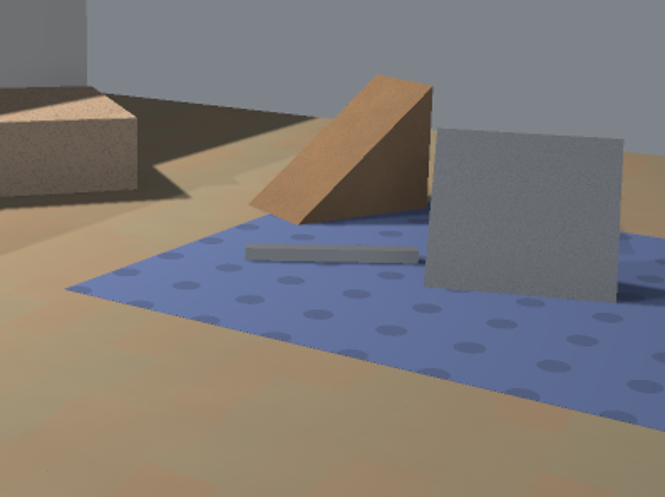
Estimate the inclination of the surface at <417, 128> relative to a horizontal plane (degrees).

90

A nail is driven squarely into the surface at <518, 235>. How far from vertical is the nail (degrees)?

63

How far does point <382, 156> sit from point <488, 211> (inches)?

7

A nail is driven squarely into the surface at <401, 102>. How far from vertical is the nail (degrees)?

39

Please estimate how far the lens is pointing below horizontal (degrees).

16

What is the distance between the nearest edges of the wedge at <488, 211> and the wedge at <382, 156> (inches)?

5

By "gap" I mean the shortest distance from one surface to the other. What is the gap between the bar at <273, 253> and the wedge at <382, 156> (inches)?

3

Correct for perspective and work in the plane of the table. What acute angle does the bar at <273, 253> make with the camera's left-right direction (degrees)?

3

